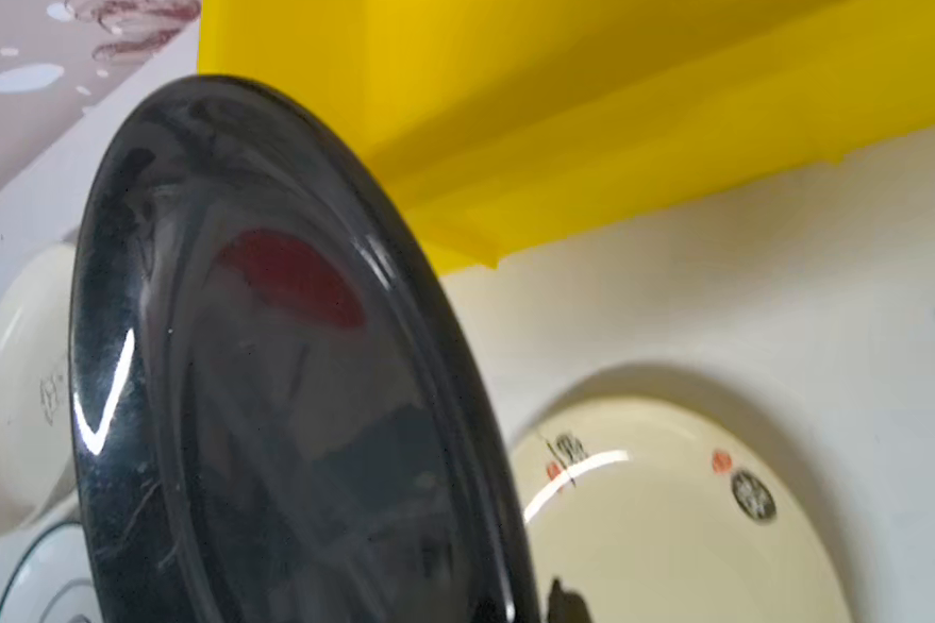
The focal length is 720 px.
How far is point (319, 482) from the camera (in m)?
0.137
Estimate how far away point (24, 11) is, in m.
0.563
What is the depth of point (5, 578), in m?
0.526
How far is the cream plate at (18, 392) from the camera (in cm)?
51.9
